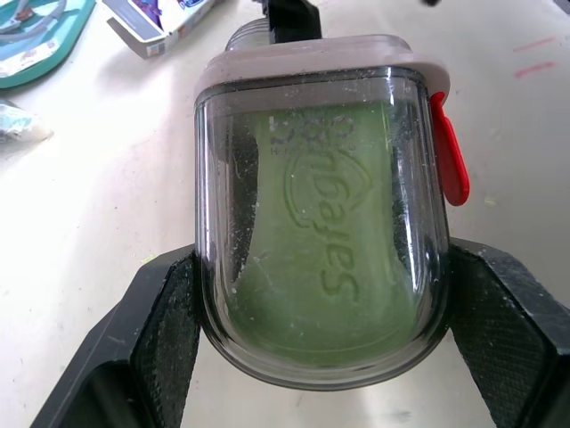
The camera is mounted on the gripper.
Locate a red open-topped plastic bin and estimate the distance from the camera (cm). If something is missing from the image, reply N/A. N/A
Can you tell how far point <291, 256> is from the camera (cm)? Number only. 8.2
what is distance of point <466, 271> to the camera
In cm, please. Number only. 8.1
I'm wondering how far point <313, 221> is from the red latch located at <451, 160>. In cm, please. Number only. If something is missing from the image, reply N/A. 4.0
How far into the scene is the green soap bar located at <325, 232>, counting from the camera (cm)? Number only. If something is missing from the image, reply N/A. 8.2
